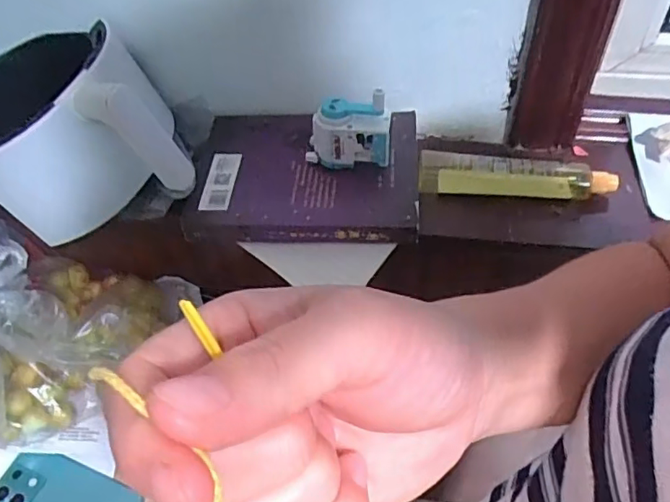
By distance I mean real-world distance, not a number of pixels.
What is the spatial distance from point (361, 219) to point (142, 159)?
223 mm

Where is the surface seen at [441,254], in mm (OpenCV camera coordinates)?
(108, 3, 576)

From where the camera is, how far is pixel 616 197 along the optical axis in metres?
0.591

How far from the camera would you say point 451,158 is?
606mm

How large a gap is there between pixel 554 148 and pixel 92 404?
599mm

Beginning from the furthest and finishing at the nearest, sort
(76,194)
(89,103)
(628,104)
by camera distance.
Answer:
(628,104) > (76,194) > (89,103)

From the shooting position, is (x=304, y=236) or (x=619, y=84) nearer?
(x=304, y=236)

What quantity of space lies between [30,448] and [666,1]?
858 mm

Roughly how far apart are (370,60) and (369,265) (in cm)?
23.9

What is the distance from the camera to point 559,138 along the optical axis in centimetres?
65.7

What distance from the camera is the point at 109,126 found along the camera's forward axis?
1.741ft

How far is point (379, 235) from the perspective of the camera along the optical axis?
56.8cm

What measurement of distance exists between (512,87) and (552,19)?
0.270 feet

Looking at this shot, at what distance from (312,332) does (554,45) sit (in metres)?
0.527

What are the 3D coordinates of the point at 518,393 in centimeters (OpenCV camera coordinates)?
(7.1, 5.5, 21.9)

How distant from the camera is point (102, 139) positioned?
53.8 centimetres

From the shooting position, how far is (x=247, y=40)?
63.2cm

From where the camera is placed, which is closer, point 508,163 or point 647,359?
point 647,359

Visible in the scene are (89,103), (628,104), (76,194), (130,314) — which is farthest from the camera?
(628,104)

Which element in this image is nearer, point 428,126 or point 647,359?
point 647,359

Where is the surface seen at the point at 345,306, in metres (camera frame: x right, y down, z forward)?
(0.003, 0.014, 0.147)

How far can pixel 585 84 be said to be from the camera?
59.2 cm

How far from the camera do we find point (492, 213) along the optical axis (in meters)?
0.595
